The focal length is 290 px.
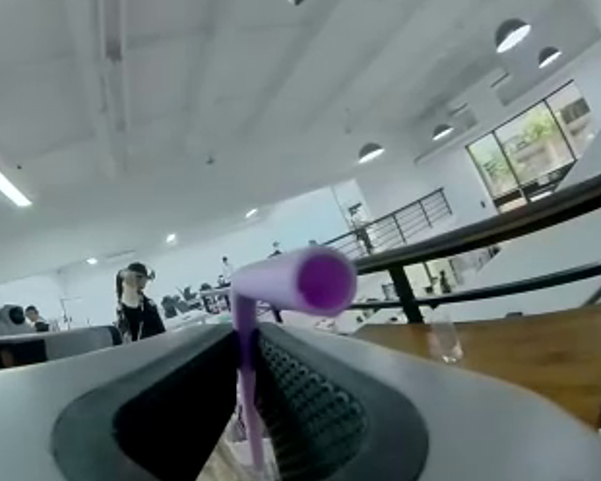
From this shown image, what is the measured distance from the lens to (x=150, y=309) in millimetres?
2339

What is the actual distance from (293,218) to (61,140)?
189.69 inches

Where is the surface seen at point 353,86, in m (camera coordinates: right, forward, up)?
(1.141, 5.294, 2.975)

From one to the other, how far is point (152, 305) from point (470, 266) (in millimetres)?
8779

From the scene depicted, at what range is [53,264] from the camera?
3977mm

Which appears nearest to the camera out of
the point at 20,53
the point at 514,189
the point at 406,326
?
the point at 406,326

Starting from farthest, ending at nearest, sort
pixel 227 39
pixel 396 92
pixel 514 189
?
pixel 514 189, pixel 396 92, pixel 227 39

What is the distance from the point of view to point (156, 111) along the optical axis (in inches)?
139.44

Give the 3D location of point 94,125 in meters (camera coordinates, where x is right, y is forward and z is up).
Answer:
(-2.540, 2.858, 1.367)

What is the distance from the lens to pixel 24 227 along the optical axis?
3672mm

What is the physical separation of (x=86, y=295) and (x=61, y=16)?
16.022 feet

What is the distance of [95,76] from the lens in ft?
7.040

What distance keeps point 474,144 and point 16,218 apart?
1067.9 centimetres

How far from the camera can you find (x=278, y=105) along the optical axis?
4918 mm

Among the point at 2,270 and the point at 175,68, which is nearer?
the point at 175,68

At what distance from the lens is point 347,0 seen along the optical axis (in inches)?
119.59

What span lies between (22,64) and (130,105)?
5.163 feet

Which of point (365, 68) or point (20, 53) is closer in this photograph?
point (20, 53)

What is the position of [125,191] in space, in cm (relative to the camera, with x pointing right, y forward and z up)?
(-308.5, 453.2, 79.7)

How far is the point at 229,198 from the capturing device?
18.068 ft

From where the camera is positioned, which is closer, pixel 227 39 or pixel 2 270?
pixel 227 39

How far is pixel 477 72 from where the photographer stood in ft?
18.487

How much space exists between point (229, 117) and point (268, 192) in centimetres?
180.5
